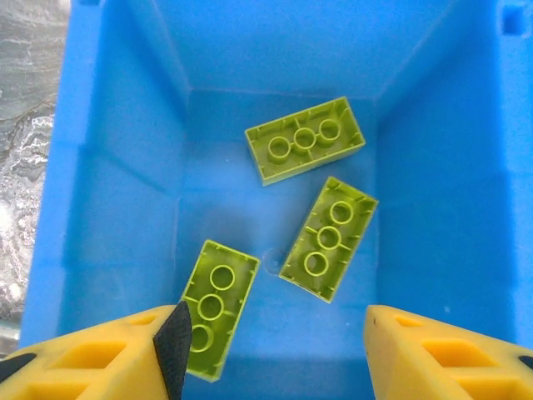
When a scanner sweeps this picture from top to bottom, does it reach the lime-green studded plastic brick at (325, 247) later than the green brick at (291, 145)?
yes
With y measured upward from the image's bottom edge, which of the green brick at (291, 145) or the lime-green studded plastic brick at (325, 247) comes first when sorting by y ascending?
the lime-green studded plastic brick
